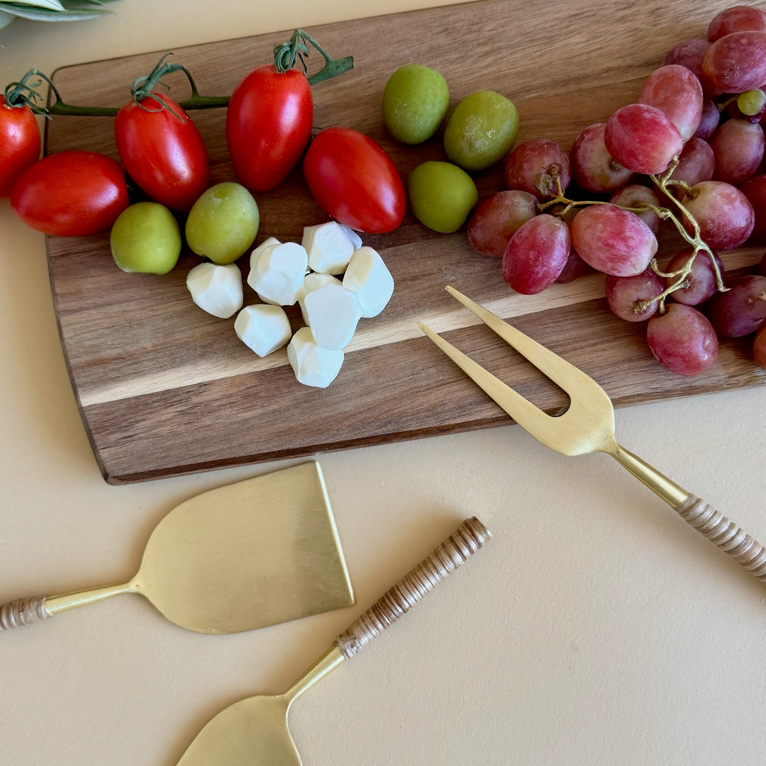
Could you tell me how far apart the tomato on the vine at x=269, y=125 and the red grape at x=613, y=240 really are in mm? 120 mm
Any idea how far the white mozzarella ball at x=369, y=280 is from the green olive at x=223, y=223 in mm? 53 mm
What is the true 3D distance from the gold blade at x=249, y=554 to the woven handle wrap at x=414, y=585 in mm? 58 mm
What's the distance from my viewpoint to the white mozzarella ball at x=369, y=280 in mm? 307 mm
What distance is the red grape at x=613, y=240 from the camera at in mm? 291 mm
